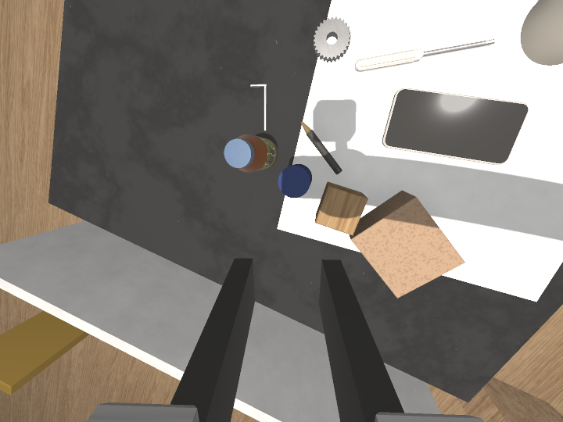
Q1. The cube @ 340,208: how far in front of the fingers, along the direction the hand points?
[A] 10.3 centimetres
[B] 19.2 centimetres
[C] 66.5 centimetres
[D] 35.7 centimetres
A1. B

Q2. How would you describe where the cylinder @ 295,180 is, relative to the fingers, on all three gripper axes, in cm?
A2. 0.9 centimetres to the right / 0.7 centimetres up / 20.1 centimetres forward

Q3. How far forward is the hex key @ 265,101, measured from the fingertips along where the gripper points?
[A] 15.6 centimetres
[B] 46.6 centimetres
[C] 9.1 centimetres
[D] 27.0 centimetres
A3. D

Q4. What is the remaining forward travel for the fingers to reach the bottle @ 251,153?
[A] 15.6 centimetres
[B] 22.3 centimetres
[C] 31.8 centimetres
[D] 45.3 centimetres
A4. A

